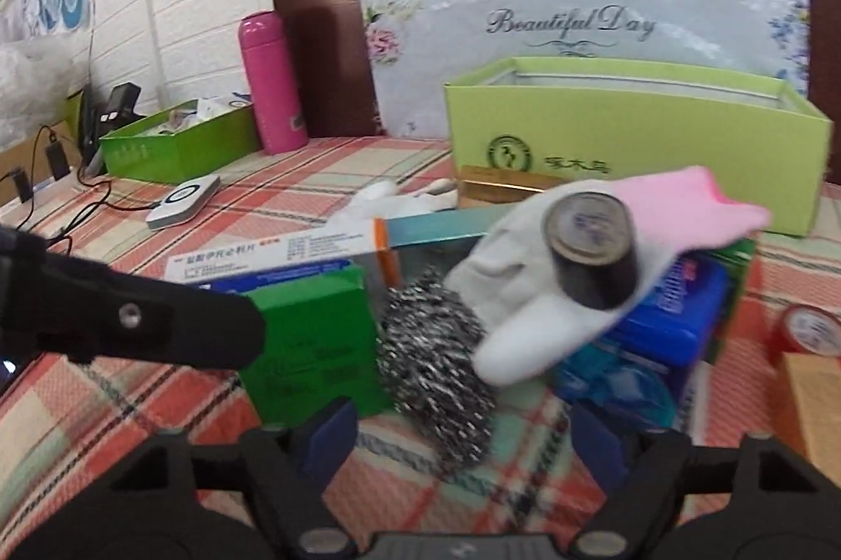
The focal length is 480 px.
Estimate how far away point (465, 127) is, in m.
0.34
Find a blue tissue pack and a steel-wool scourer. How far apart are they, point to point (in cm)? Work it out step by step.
Blue tissue pack: at (671, 310), depth ≈ 14.8 cm
Steel-wool scourer: at (435, 361), depth ≈ 15.9 cm
Offset in the image plane ≈ 8.1 cm
Depth offset = 15.9 - 14.8 = 1.1 cm
Straight-line distance = √(offset in the image plane² + depth offset²) = √(8.1² + 1.1²) = 8.2 cm
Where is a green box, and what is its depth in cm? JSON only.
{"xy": [314, 348], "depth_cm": 17.7}
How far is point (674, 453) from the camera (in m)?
0.08
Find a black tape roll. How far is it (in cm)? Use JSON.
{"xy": [591, 253], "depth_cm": 14.4}
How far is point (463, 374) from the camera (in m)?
0.16
